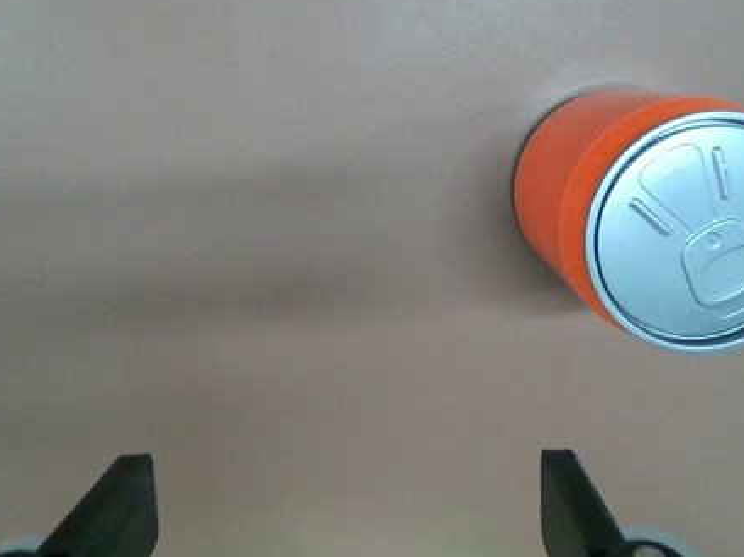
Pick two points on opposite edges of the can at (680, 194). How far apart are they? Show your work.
Actual span ≈ 16.4 cm
Edges: (615, 325), (728, 99)
Apparent span = √((728 - 615)² + (325 - 99)²) = 253 px
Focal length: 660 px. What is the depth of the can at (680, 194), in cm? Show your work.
Depth = focal length × actual span / apparent span = 660 × 16.4 / 253 = 42.8 cm
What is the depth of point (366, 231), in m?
0.637
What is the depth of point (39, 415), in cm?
68.2
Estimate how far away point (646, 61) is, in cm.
60.1
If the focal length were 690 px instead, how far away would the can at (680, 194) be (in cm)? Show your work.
Depth = focal length × actual span / apparent span = 690 × 16.4 / 253 = 44.7 cm
